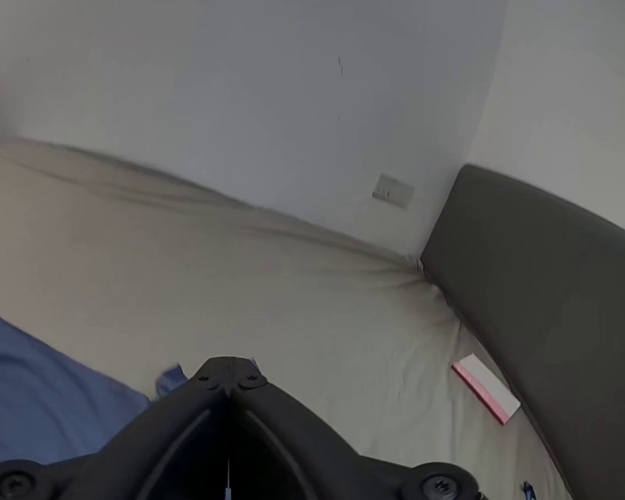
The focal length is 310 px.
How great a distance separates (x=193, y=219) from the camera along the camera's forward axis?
2.869 feet

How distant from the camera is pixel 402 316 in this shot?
0.870 meters

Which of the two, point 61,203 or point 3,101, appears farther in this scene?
point 3,101

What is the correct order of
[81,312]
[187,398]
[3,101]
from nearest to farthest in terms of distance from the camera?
1. [187,398]
2. [81,312]
3. [3,101]

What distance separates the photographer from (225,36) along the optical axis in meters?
0.945

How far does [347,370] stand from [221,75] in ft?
3.506

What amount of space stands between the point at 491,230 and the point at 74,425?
1.206m

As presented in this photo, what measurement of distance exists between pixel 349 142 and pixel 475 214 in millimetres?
568

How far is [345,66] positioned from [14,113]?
5.014 feet

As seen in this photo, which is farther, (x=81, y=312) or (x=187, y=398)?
(x=81, y=312)

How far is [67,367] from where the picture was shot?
0.297 m

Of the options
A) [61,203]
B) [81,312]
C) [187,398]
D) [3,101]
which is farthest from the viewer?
[3,101]

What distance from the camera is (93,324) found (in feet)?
1.259

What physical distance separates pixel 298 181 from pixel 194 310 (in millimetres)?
810

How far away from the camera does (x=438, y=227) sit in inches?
51.51

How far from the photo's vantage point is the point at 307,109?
1113 mm

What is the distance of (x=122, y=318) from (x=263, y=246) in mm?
524

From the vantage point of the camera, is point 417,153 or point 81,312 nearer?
point 81,312

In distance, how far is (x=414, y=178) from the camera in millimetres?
1290

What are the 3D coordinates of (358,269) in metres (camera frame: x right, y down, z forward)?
(0.158, 0.067, 1.044)

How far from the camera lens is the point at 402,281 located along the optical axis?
1.124m

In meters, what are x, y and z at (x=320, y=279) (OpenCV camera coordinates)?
(0.025, 0.081, 0.864)

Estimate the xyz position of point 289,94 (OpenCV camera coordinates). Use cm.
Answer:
(-6.3, -58.9, 107.9)
